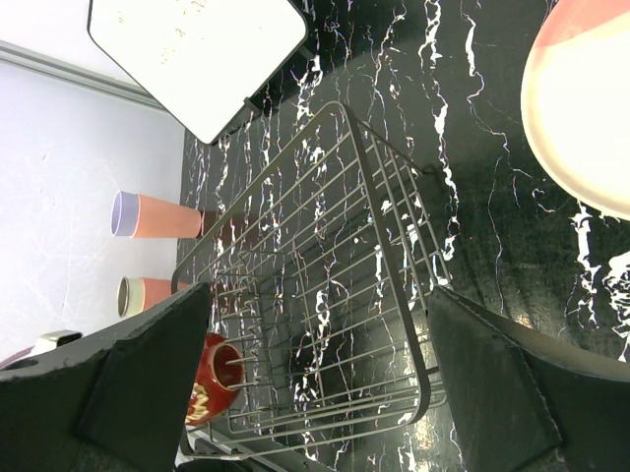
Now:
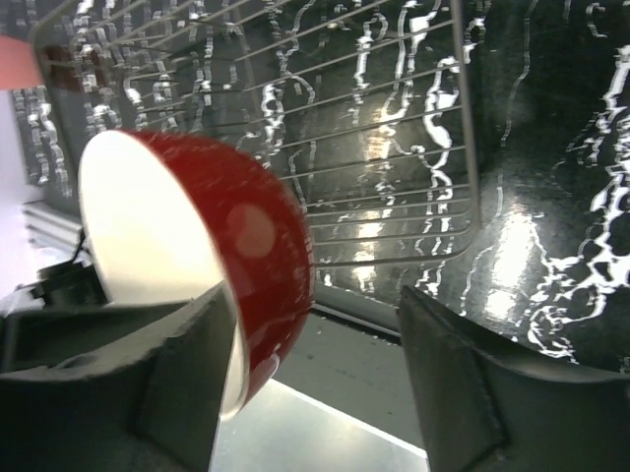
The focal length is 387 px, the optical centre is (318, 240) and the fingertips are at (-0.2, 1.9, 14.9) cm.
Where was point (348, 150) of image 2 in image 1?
[378, 339]
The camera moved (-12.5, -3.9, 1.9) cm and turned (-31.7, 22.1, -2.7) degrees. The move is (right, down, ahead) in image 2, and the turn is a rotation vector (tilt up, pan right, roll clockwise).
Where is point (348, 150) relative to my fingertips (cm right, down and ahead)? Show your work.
Match in image 1: (378, 339)
Lens distortion: small
With the camera's turn undone = (378, 339) rotated by (31.7, -22.1, 2.7) degrees = (223, 115)
Disparity in x = 223 − 348 = -125 px
Pixels from centre = 223 − 318 = -95 px
Depth = (focal length × move right − pixels from centre × move ahead) ÷ disparity = (387 × (-12.5) − (-95) × 1.9) ÷ (-125) = (-4837.5 − (-180.5)) ÷ (-125) = -4657 ÷ (-125) = 37.3 cm
Right of the camera = (x − centre x) × depth ÷ focal length = (348 − 318) × 37.3 ÷ 387 = 2.9 cm
Down from the camera = (y − centre y) × depth ÷ focal length = (150 − 240) × 37.3 ÷ 387 = -8.7 cm
Offset = (right, down, depth) − fingertips = (2.9, -8.7, 37.3) − (-0.2, 1.9, 14.9) = (3.1, -10.6, 22.4) cm
Between the fingers? no
